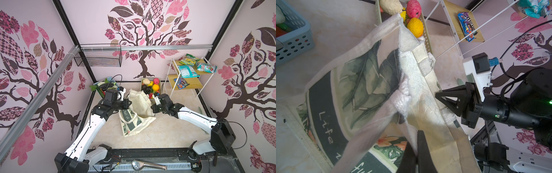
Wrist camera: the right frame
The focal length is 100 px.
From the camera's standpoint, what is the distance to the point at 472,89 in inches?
9.23

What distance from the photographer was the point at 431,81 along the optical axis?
26.3cm

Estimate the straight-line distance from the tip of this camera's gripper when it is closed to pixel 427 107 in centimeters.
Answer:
18.5

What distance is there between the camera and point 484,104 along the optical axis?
218 millimetres

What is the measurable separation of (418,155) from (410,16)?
0.489 meters

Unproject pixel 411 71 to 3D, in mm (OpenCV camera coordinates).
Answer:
(-9, -25, 233)

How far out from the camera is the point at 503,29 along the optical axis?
1.877 feet

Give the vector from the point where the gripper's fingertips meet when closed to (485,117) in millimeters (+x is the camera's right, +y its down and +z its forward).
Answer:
(164, 25, 130)

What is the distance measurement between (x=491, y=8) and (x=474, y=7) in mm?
99

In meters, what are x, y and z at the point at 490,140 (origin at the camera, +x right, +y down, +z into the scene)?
(0.464, 0.337, 0.592)

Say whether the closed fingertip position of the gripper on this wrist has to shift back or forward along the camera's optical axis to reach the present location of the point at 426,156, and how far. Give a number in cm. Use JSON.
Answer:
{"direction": "back", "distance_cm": 3.0}

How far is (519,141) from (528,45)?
534mm

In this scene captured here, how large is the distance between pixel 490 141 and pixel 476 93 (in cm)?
57.9

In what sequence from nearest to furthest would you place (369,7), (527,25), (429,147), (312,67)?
1. (429,147)
2. (312,67)
3. (369,7)
4. (527,25)

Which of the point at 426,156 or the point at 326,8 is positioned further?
the point at 326,8

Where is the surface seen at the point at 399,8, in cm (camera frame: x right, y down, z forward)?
(-6.3, -26.9, 37.4)

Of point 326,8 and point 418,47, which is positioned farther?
point 326,8

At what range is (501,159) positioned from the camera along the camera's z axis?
14.65 inches

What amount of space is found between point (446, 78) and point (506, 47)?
1.335ft

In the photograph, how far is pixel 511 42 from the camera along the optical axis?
1.821ft

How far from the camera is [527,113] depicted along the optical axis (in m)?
0.179

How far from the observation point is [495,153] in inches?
15.51

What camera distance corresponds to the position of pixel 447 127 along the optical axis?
26.6 centimetres

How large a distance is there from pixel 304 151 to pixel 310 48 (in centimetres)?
24.2

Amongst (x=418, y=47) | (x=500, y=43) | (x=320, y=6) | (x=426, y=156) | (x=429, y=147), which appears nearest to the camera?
(x=426, y=156)

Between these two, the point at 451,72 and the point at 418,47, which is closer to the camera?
the point at 418,47

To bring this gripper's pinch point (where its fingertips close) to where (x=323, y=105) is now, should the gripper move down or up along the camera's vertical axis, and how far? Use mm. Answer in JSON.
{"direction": "up", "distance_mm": 19}
